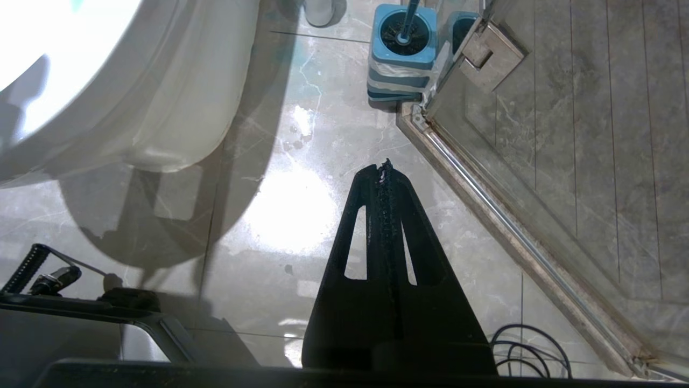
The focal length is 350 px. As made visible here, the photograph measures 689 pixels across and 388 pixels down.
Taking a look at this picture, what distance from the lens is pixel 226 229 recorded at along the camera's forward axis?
635 mm

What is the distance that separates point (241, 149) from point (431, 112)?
357mm

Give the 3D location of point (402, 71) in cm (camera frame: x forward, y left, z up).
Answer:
(55.6, -8.5, 20.0)

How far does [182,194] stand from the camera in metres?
0.646

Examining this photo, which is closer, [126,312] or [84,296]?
[126,312]

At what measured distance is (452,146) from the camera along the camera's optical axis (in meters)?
0.608

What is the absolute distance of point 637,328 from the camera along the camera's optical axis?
0.573 m

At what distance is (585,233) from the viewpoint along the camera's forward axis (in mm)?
517

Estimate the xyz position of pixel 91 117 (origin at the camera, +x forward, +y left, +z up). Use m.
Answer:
(0.207, 0.155, 0.048)

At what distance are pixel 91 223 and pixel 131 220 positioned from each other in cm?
7.1

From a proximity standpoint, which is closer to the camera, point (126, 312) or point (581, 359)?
point (126, 312)

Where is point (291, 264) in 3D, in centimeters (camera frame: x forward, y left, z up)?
(62.5, 10.3, -12.1)

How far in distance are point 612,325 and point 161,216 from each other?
79.6 cm

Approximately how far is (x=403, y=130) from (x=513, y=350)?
437 mm

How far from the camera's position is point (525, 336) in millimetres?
603

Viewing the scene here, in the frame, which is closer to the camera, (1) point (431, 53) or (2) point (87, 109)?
(2) point (87, 109)

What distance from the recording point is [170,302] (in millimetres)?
606

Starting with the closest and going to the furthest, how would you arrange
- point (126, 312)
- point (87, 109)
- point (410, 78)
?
point (87, 109), point (126, 312), point (410, 78)

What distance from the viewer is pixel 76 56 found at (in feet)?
0.630

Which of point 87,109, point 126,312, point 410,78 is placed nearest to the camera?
point 87,109

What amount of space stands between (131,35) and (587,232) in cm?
59.2

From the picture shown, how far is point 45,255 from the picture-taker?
610 mm

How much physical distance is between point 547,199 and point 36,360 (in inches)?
26.39
